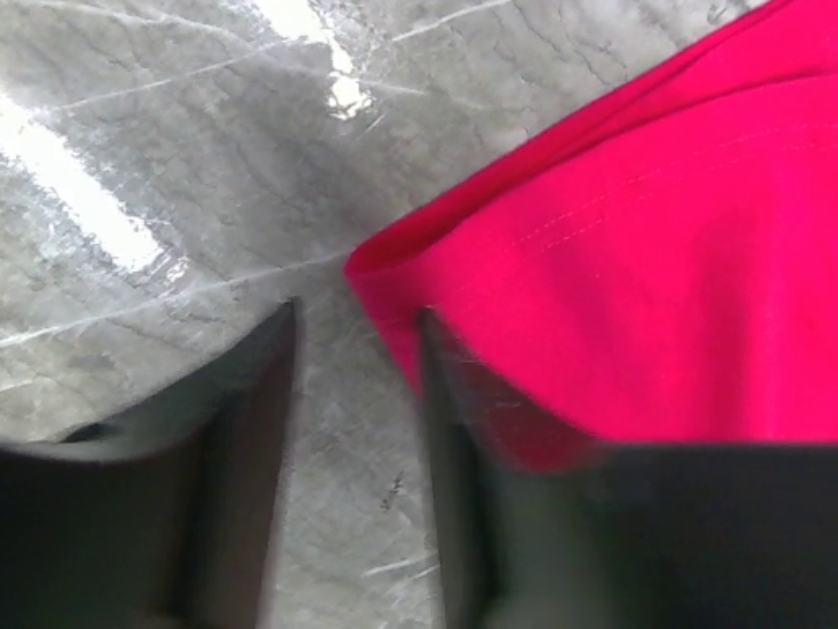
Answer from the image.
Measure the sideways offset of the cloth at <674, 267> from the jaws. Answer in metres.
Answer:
0.089 m to the right
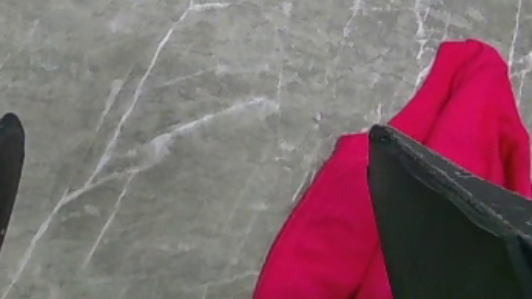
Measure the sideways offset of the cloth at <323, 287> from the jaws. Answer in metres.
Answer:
0.072 m to the right
